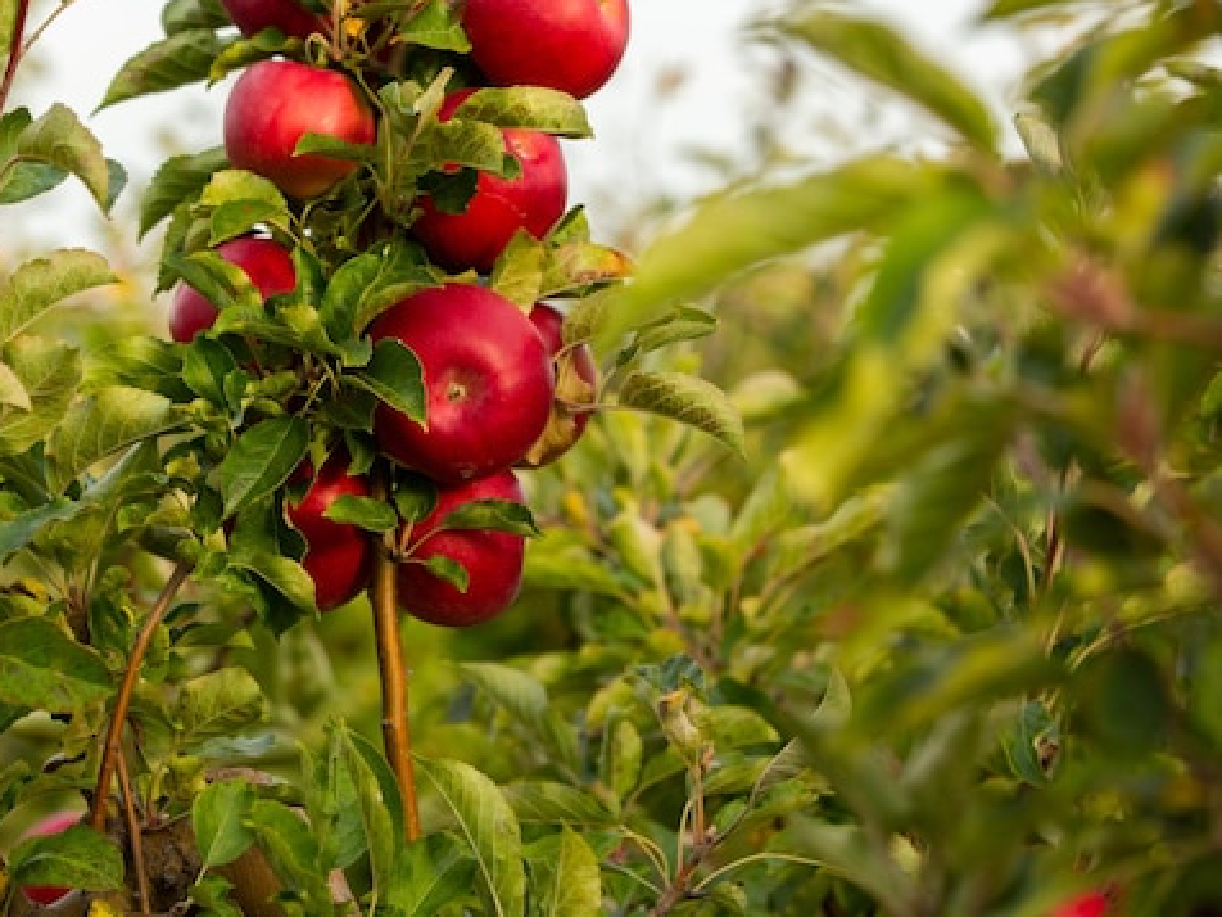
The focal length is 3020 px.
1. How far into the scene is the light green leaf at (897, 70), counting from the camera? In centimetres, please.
74.8 centimeters
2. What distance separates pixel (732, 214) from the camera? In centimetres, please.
73.9 centimeters
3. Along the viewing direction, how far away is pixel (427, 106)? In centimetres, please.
108.3 centimeters
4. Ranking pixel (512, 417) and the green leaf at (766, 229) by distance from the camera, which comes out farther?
Pixel (512, 417)
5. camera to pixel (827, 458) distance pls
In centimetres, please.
70.9 centimeters
